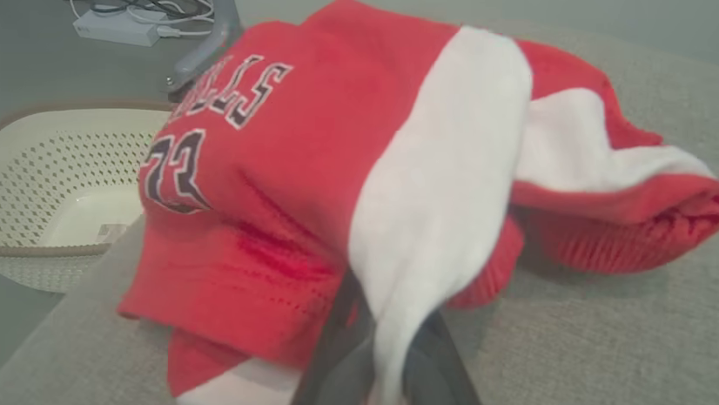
How much distance lies between the basket at 8,187 and the surface at 534,381, point to point in centimetres?

63.9 centimeters

Is the separation between the basket at 8,187 and the camera under 100 centimeters?

yes

Along the viewing direction, how far away is the surface at 162,43 in centimetres?

92.1 centimeters

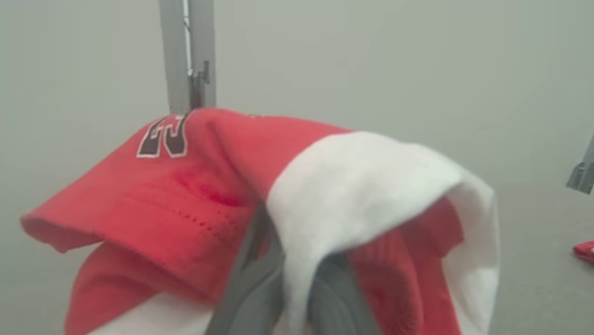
How much distance lies between the surface at 542,15 and the surface at 525,159, point to point in centimetres?

33.7 centimeters

Is the separation between the surface at 525,159 and the camera under 45 centimeters?

no

Along the viewing direction, how far away is the surface at 500,58 in centimetres?

79.0 centimeters

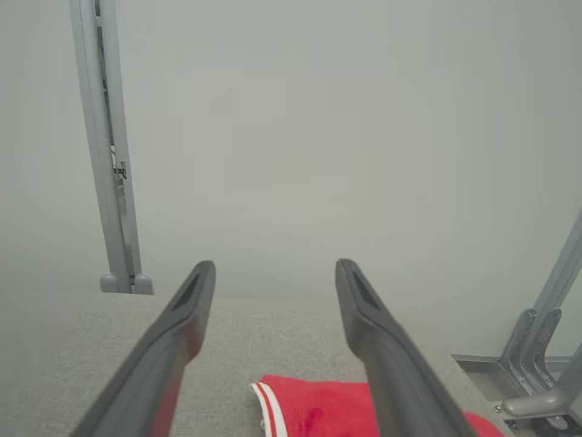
How much distance lies between the surface at 78,136 and the red garment at 320,413, point to point in centimetres?

64.0 centimeters

Is the separation between the surface at 66,152 and the camera under 100 centimeters?

yes

Along the viewing direction, how far away is the red garment at 320,413 in centimetres?

21.9 centimeters

